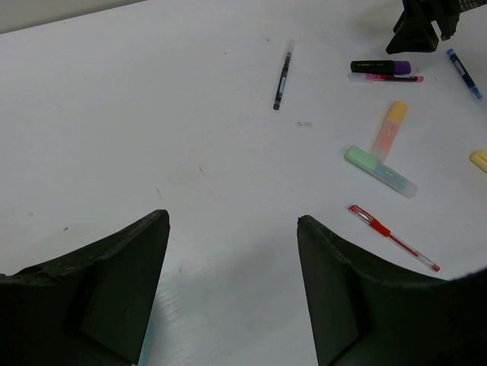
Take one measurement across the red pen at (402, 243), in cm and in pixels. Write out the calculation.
True span ≈ 14.9 cm
Opposite edges: (350, 206), (439, 269)
Apparent span = √((439 − 350)² + (269 − 206)²) = 109 px
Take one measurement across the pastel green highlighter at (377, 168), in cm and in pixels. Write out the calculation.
True span ≈ 11.9 cm
Opposite edges: (348, 150), (415, 192)
Apparent span = √((415 − 348)² + (192 − 150)²) = 79 px
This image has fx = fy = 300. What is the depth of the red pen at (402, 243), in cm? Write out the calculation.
Distance = focal length × true span / apparent span = 300 × 14.9 / 109 = 41.0 cm
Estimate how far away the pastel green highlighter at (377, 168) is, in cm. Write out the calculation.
Distance = focal length × true span / apparent span = 300 × 11.9 / 79 = 45.2 cm
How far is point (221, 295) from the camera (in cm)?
36.2
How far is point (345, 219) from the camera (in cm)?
42.0
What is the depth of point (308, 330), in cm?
36.4
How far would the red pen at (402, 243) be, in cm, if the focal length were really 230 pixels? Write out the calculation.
Distance = focal length × true span / apparent span = 230 × 14.9 / 109 = 31.4 cm
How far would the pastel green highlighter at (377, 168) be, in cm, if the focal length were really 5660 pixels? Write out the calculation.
Distance = focal length × true span / apparent span = 5660 × 11.9 / 79 = 852.6 cm
